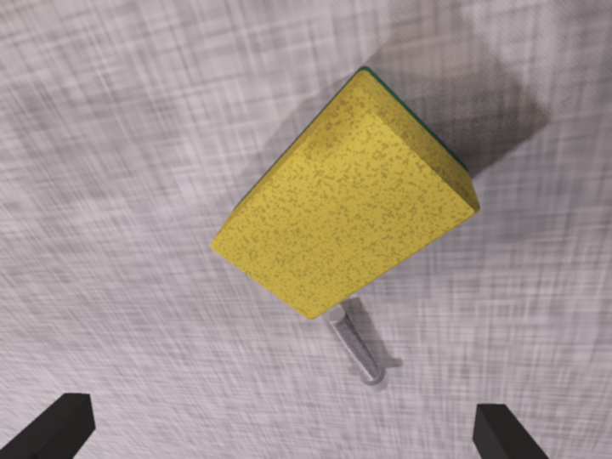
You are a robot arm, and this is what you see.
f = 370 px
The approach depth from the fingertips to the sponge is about 4.4 centimeters.
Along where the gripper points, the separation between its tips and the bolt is 9.9 centimeters.
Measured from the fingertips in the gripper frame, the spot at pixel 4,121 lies 13.6 centimeters left, 7.3 centimeters up and 9.4 centimeters forward.
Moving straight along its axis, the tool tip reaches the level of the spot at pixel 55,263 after 12.8 centimeters.
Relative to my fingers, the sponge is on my right.
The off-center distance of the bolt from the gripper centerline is 3.1 centimeters right.
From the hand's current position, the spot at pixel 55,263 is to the left.
